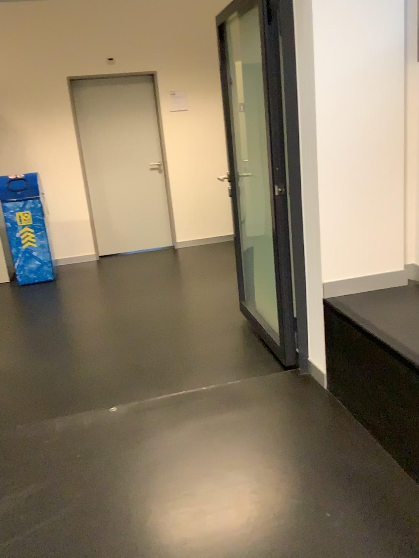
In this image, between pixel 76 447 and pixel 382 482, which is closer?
pixel 382 482

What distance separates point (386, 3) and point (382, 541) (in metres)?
2.13

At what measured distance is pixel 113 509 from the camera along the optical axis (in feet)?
6.58

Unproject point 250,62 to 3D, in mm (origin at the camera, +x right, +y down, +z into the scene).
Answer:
(240, -1274, 3047)

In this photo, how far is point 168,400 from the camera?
275 cm

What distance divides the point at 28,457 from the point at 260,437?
1026 mm

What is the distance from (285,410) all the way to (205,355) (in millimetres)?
860

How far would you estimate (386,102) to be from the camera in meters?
2.36

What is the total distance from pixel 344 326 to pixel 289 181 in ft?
2.51

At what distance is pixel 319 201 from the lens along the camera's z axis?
2417 mm

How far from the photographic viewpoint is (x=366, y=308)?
237 cm

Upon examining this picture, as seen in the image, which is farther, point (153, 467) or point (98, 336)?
point (98, 336)

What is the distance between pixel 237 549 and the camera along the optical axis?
1.78 m

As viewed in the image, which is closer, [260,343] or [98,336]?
[260,343]

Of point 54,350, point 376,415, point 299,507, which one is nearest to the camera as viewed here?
point 299,507

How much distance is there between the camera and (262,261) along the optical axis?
11.2 ft

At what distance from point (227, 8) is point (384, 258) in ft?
5.92

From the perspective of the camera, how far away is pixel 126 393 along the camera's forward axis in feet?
9.54

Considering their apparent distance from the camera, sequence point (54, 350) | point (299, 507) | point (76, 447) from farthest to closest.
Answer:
point (54, 350) > point (76, 447) > point (299, 507)

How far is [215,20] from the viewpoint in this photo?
3.30m

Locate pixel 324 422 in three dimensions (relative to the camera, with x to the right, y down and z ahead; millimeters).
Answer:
(521, 650, 2399)

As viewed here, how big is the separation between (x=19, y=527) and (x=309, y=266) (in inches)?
65.6

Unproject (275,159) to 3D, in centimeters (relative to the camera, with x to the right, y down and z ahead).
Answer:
(34, -61, 268)
